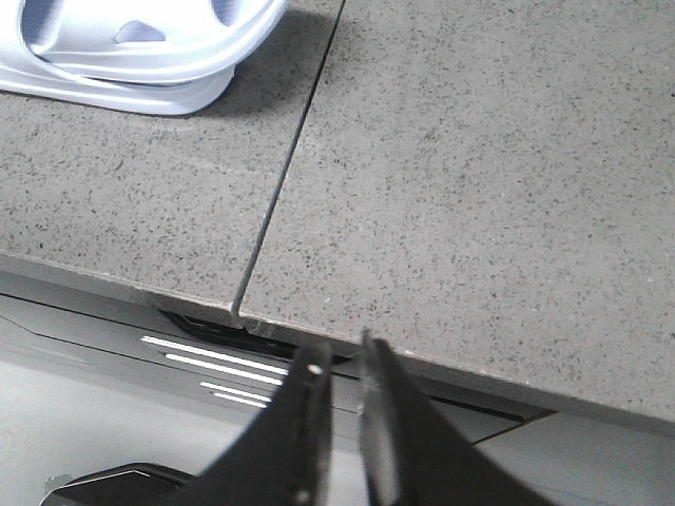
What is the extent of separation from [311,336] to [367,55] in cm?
20.7

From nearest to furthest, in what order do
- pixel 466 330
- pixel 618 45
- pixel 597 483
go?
pixel 597 483 → pixel 466 330 → pixel 618 45

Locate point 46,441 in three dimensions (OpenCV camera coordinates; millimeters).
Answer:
(-597, 417, 1088)

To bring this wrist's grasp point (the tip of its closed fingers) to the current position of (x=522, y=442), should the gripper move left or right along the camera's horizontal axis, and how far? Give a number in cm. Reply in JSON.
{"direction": "right", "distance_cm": 2.4}

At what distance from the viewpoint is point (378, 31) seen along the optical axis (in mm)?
381

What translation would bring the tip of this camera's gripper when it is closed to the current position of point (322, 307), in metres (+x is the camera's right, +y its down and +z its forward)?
(-0.010, 0.005, 0.171)

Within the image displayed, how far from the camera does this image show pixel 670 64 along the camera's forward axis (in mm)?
363

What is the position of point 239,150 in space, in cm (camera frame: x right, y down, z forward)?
(-6.1, -5.8, 33.6)

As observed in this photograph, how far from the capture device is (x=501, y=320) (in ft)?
0.928

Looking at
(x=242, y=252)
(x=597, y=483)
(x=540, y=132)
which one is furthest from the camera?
(x=540, y=132)

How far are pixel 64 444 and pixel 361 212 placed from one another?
105.6cm

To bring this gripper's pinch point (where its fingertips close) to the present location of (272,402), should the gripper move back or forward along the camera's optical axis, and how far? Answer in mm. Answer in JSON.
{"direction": "back", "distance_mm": 29}

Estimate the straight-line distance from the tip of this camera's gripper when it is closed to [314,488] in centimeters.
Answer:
3.6

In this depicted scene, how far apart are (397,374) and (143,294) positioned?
0.239m

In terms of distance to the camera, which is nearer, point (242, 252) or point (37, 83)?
point (242, 252)

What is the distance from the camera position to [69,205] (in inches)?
12.58

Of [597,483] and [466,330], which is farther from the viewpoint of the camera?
[466,330]

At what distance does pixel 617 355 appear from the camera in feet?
0.898

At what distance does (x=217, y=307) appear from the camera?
28.9 centimetres

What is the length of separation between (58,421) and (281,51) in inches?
41.24

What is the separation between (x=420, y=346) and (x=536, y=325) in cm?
6.4

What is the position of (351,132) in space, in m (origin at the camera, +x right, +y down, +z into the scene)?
(0.011, -0.071, 0.341)

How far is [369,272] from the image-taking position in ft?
0.973

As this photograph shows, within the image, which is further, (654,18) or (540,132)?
(654,18)

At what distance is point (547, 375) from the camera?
10.61 inches

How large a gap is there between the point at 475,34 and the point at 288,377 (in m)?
0.351

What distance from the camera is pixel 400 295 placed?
0.290 metres
